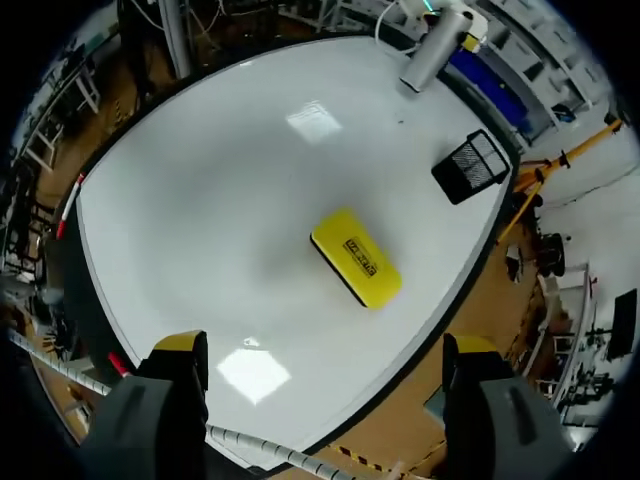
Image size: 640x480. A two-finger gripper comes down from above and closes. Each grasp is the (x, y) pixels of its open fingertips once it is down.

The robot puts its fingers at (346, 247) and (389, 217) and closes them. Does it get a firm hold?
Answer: No

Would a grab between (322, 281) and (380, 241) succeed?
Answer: Yes

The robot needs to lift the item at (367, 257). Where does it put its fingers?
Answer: [[323, 286], [382, 240]]

